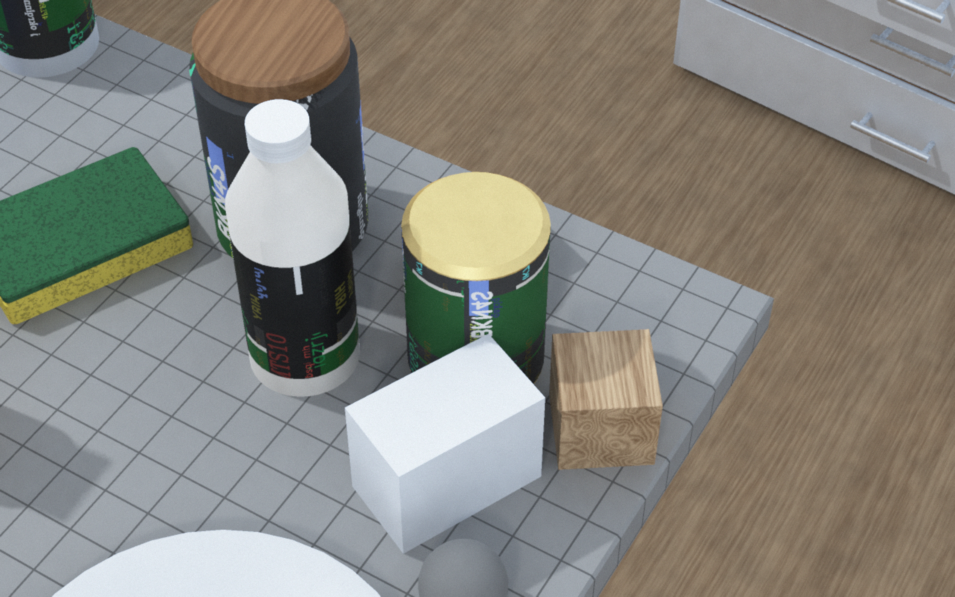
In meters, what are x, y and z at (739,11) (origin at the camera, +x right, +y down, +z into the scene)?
(0.353, -0.387, 2.247)

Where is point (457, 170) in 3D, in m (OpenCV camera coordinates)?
(-0.012, -0.077, 1.004)

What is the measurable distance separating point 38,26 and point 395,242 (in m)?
0.270

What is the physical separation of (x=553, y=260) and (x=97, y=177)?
268 mm

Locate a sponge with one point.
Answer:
(85,233)

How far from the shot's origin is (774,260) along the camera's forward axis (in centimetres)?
214.1

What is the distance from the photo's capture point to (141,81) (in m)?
1.057

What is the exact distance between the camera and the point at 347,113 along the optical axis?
0.879 meters

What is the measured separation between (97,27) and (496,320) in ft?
1.343

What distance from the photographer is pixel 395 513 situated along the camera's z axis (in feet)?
2.648

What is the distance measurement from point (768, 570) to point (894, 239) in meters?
0.548

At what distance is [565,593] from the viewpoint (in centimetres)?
81.0

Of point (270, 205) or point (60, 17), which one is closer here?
point (270, 205)

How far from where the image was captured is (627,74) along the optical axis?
7.802ft

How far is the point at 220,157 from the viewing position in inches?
34.87

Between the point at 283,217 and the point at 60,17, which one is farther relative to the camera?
the point at 60,17

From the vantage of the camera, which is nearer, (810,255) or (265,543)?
(265,543)

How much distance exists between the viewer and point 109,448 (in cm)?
86.7

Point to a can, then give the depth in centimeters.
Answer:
[476,269], 80.3 centimeters
